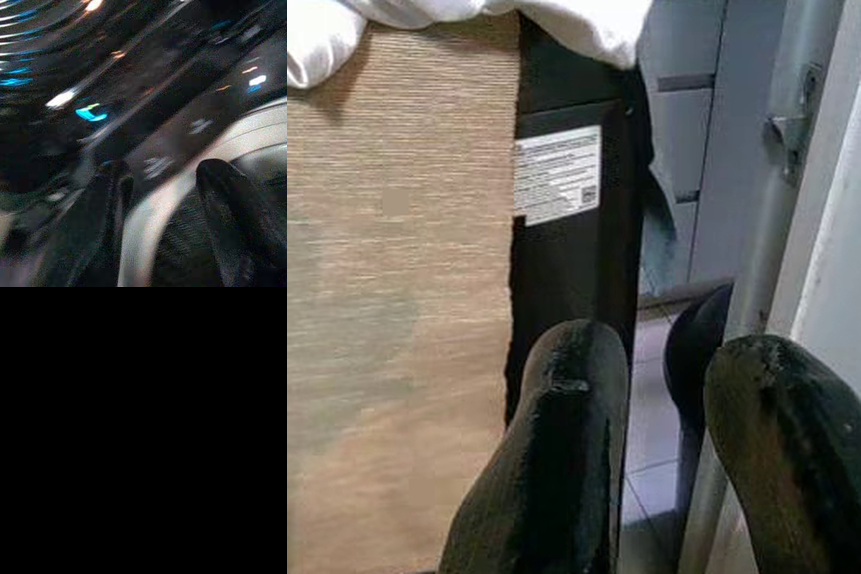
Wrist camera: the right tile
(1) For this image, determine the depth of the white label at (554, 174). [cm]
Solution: 34.8 centimeters
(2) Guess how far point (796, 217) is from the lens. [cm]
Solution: 33.7 centimeters
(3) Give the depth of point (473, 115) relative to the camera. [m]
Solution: 0.304 meters
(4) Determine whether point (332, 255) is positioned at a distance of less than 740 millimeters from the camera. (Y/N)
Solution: Y
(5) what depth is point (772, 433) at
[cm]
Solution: 7.3 centimeters
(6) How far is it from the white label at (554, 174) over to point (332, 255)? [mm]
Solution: 116 millimeters
